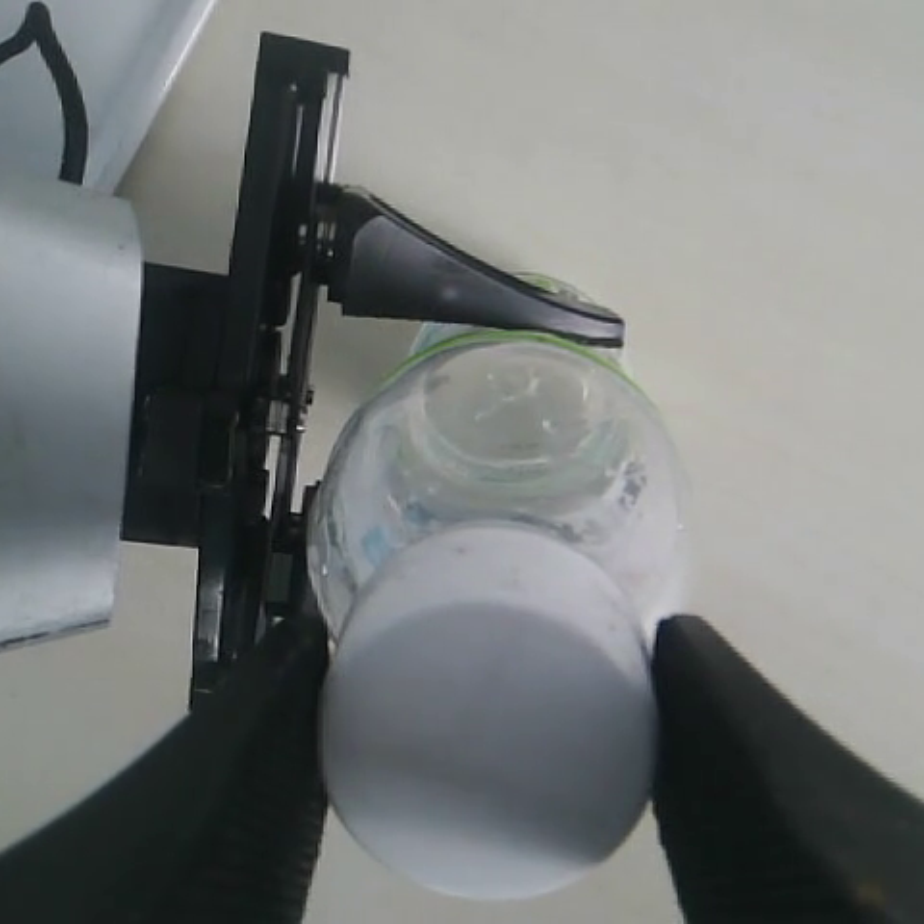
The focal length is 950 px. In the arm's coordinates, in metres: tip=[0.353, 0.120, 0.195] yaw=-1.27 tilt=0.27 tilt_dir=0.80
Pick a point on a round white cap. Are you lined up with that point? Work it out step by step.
Round white cap: pixel (491, 724)
Where the gripper would land: (495, 690)
Error right in the image ~ 0.001 m
Error up in the image ~ 0.003 m
Image right, in the arm's axes = (cos(yaw), sin(yaw)) = (cos(-1.27), sin(-1.27)) = (0.296, -0.955)
Image up, in the arm's axes = (-sin(yaw), cos(yaw)) = (0.955, 0.296)
Move = error right * image right + error up * image up = 0.001 * (0.296, -0.955) + 0.003 * (0.955, 0.296) = (0.003, 0.000) m
Target = tip + move = (0.353, 0.120) + (0.003, 0.000) = (0.356, 0.120) m
Distance to move = sqrt(0.003**2 + 0.000**2) = 0.003 m
Lined up (within 0.02 m)? 0.003 < 0.02, so yes
